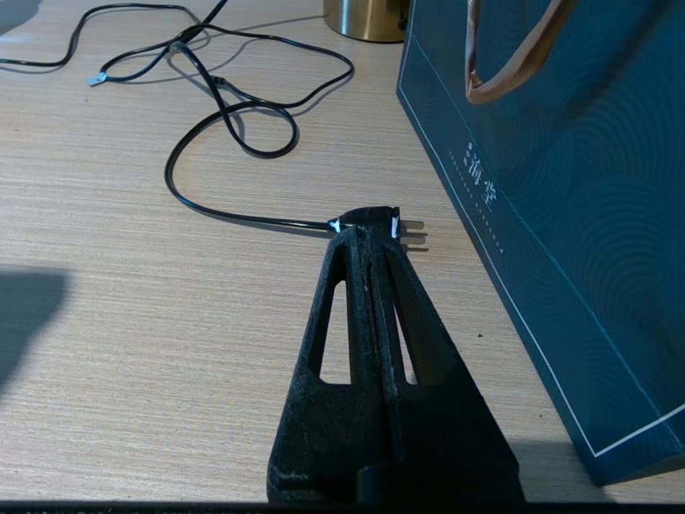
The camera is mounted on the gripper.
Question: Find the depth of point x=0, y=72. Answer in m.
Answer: 0.401 m

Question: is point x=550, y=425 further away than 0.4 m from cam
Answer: no

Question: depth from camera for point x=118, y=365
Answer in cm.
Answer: 23.0 cm

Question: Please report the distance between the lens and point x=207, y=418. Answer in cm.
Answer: 21.5 cm

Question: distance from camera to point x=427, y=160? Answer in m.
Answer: 0.342 m

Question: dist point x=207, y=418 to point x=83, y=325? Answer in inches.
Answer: 3.6 in

